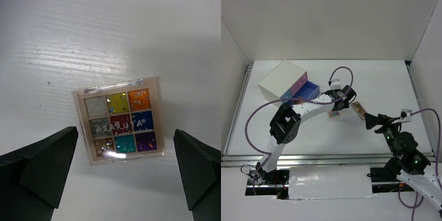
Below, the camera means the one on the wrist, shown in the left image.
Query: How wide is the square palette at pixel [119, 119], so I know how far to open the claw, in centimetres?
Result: 7.2
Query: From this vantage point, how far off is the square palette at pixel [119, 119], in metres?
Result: 0.162
